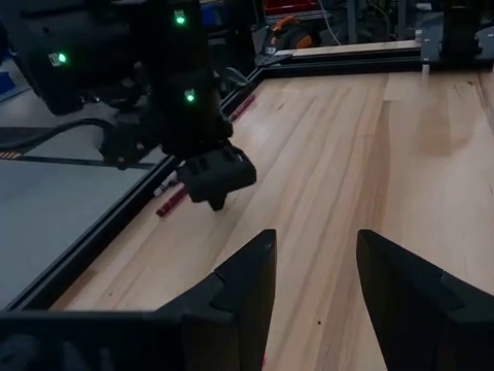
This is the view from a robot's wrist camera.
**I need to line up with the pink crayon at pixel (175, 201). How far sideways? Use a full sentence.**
The side-to-side move that centers the gripper on the pink crayon at pixel (175, 201) is 149 mm to the left.

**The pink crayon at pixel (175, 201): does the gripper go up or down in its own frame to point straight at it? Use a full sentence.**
In the gripper's frame, the vertical direction toward the pink crayon at pixel (175, 201) is down.

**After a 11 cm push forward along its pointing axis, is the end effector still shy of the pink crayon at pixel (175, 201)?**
Yes

